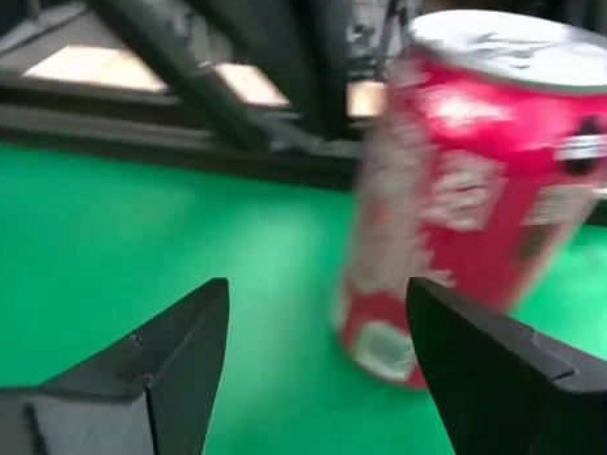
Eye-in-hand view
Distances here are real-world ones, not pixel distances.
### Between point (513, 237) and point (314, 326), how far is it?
roughly 3.9 inches

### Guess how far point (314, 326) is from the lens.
Roughly 7.3 inches.

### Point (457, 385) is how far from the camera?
It's about 3.3 inches away.

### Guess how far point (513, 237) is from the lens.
Maybe 4.3 inches.

